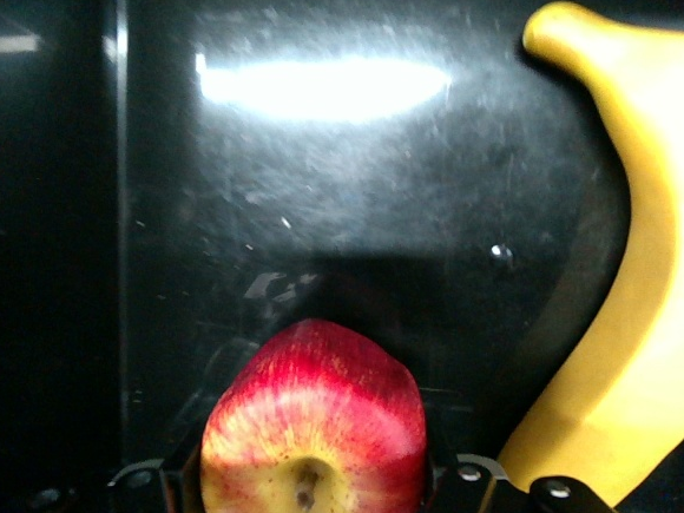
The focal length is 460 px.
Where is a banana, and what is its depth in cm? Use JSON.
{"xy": [639, 381], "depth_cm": 14.5}
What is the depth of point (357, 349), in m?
0.14
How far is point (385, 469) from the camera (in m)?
0.12
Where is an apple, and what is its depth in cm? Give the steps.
Position in the image: (314, 445)
Opposite edges: (206, 426), (425, 426)
Size in pixels = 425 - 206 = 219 px
Real size ≈ 6.1 cm
Depth = focal length * real size / size in pixels = 460 * 6.1 / 219 = 12.8 cm
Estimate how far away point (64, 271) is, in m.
0.15
